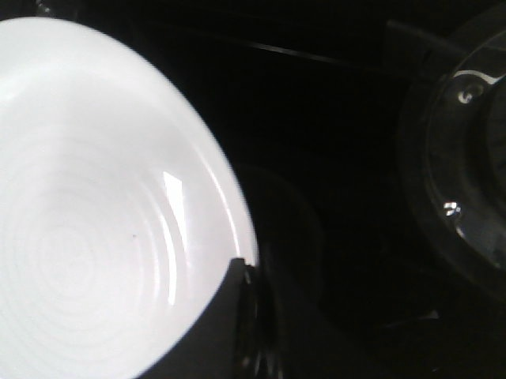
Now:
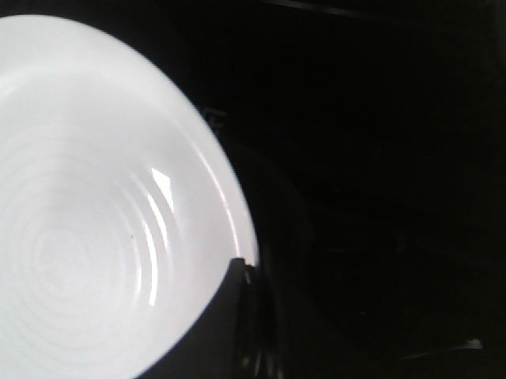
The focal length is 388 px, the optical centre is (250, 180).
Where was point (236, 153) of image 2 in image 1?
hidden
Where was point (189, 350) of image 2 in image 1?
on the gripper
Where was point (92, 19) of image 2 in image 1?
hidden
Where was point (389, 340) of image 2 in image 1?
out of view
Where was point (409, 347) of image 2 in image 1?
out of view
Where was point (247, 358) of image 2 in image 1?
on the gripper
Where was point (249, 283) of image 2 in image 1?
on the gripper
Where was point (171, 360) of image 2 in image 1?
on the gripper
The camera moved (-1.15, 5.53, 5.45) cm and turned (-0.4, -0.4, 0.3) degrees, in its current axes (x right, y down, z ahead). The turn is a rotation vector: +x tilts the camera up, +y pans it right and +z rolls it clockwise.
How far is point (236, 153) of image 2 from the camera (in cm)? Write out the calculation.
In image 1: hidden, so can't triangulate
Estimated depth ~ 19.6 cm
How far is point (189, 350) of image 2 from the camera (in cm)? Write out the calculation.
In image 1: it moves with the camera, so can't triangulate
Estimated depth ~ 6.9 cm
